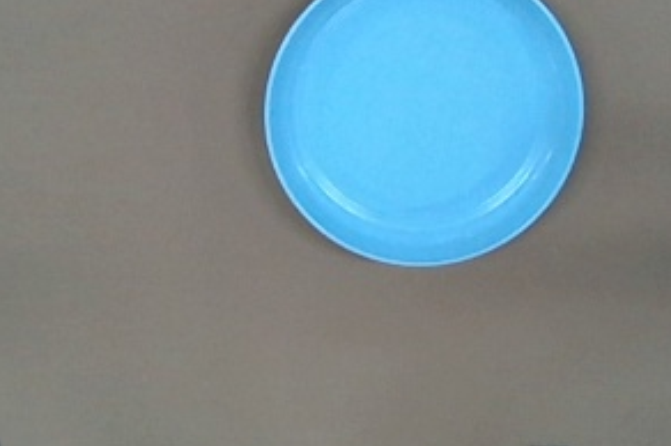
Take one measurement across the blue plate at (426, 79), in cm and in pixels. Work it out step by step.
True size ~ 20.1 cm
Edges: (265, 111), (582, 111)
Apparent size = 582 - 265 = 317 px
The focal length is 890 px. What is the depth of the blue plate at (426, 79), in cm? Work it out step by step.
Depth = focal length * true size / apparent size = 890 * 20.1 / 317 = 56.4 cm
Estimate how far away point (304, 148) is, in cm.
58.0
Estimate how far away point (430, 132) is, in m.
0.579
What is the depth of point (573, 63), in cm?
55.1
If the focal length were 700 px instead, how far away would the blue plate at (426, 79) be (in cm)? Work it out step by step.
Depth = focal length * true size / apparent size = 700 * 20.1 / 317 = 44.4 cm
